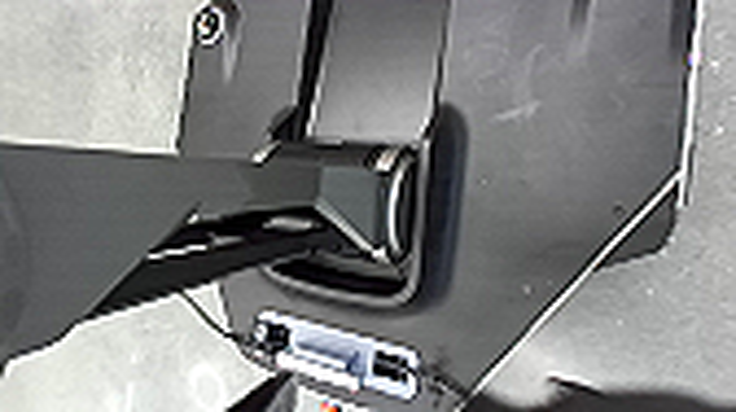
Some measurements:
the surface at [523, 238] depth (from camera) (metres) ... 0.385
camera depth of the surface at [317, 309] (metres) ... 0.484
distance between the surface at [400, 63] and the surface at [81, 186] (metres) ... 0.418
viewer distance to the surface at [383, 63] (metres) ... 0.518
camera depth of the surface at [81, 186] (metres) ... 0.161
